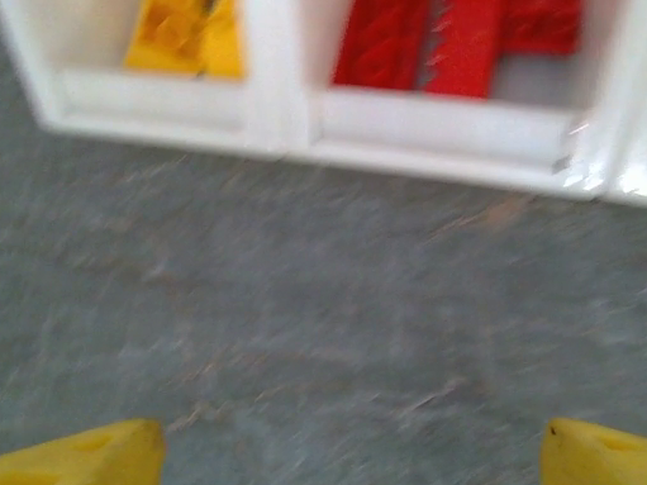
### How far away from the viewer does the surface at (x=169, y=60) sit in centimeters?
It's 24.4 cm away.

### Give me the direct distance from the surface at (x=332, y=460) to the surface at (x=365, y=340). Measure in centimeters.
Around 4.8 cm, point to point.

### How much distance separates the camera from the surface at (x=332, y=460) in centimeters?
The surface at (x=332, y=460) sits about 19.1 cm away.

### Range to the surface at (x=377, y=290) in centimeters?
Depth: 20.6 cm.

### Can you estimate how far the surface at (x=377, y=290) is from the surface at (x=571, y=218) in centimeters?
Estimated: 8.4 cm.

### What's the range from the camera to the surface at (x=365, y=340) in centimeters?
Roughly 20.1 cm.

### Which is the far one, the surface at (x=180, y=22) or the surface at (x=571, y=218)?
My answer is the surface at (x=180, y=22).

### How far back from the lens is the surface at (x=405, y=63) in centimeters?
Around 20.6 cm.

